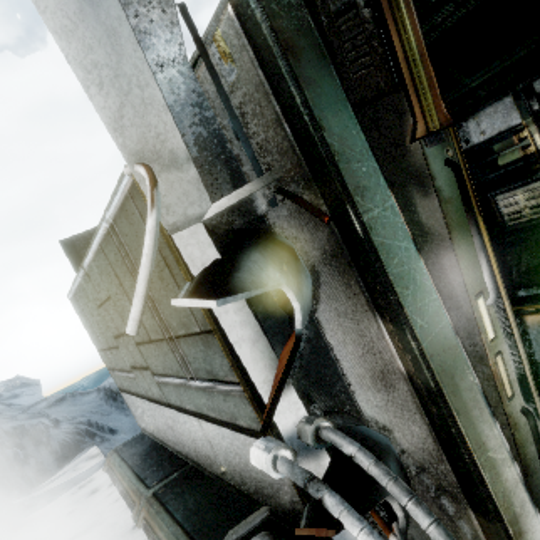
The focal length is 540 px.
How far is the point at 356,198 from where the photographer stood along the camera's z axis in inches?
66.4

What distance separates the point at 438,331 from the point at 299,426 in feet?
1.80

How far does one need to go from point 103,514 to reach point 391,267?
6.96m

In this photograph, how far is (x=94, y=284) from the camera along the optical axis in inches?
255

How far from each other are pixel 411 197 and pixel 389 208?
0.10 meters

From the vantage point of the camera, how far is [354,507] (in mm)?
1358

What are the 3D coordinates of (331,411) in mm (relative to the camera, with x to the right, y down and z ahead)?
(261, 583, 2179)

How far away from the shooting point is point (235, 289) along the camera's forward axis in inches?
50.8

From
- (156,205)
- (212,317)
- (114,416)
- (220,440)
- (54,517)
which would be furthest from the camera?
(114,416)

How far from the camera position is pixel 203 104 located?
2.14m

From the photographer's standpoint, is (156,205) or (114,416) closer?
(156,205)

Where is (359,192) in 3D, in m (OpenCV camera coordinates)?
(0.29, -0.25, 1.69)

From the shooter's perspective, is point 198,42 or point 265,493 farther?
point 265,493

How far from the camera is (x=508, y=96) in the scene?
33.2 feet

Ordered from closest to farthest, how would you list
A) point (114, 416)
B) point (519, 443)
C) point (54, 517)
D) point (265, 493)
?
1. point (519, 443)
2. point (265, 493)
3. point (54, 517)
4. point (114, 416)

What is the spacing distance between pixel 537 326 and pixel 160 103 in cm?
649

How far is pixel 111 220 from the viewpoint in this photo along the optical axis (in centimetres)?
425

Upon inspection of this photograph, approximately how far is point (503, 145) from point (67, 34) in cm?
1125

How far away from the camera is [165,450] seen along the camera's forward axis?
7.93 metres

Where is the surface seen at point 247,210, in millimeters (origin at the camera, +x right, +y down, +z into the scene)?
(-59, -184, 1702)

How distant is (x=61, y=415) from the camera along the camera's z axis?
49.1 feet

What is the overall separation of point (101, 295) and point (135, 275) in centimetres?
221

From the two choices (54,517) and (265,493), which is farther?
(54,517)
